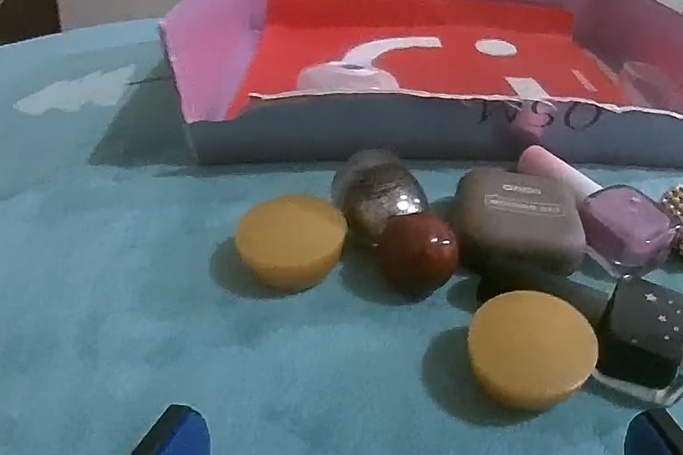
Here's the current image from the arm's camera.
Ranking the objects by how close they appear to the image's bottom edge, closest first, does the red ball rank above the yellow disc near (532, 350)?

no

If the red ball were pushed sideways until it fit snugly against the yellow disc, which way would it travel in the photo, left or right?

right

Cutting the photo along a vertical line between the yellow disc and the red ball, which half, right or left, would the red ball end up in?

left

